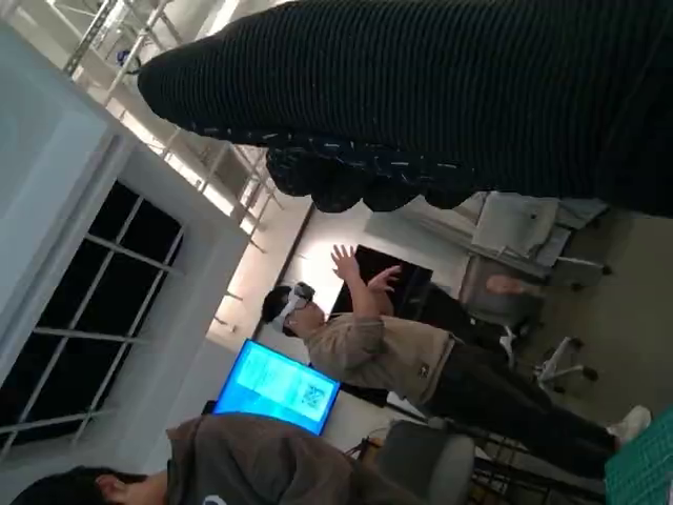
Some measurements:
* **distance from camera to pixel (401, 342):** 1.37 m
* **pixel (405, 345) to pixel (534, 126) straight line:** 1.35 m
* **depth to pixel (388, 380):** 1.38 m
